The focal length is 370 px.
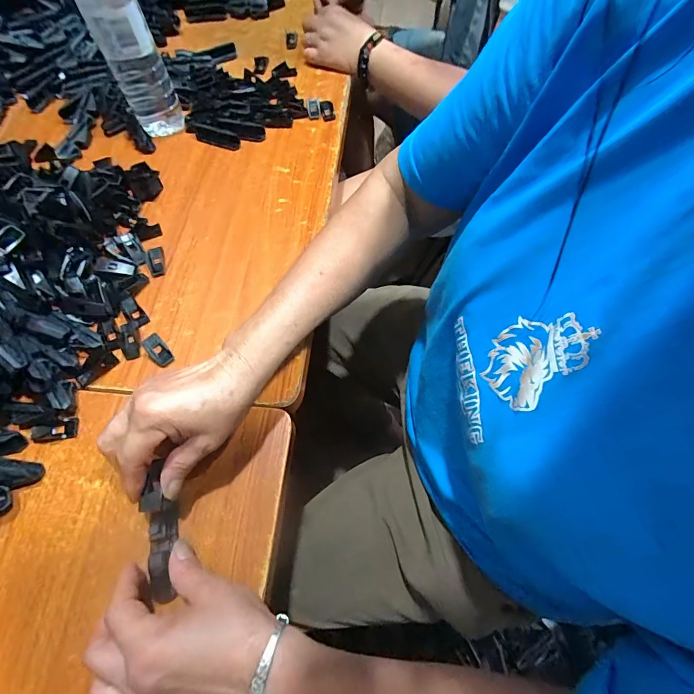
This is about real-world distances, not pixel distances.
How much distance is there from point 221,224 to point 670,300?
17.78 inches

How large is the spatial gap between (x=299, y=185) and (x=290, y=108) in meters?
0.158

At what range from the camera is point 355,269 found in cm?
33.5

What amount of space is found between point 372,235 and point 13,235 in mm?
389

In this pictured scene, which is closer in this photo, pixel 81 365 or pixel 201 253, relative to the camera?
pixel 81 365

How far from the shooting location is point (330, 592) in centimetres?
41.8

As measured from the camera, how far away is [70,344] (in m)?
0.383

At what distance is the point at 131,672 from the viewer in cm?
22.8

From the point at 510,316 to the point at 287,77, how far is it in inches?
23.55

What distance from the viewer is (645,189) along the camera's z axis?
0.173 m

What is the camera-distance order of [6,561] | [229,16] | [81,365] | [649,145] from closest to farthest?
[649,145]
[6,561]
[81,365]
[229,16]

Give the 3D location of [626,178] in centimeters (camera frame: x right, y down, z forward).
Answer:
(13.4, -8.0, 17.8)

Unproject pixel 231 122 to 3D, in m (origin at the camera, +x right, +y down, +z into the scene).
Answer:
(-0.169, -0.328, 0.545)

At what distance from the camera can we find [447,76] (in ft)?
1.821

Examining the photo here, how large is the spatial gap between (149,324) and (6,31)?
618mm

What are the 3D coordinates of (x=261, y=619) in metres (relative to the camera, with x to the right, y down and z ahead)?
(-0.059, 0.187, 0.256)

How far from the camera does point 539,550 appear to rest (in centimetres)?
22.5

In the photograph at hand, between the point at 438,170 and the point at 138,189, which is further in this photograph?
the point at 138,189

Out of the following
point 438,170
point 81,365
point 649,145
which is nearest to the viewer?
point 649,145

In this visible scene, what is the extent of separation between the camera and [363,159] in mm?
1030

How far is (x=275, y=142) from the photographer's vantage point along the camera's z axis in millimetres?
544

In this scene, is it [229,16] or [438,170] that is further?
[229,16]

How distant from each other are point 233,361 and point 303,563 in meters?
0.271
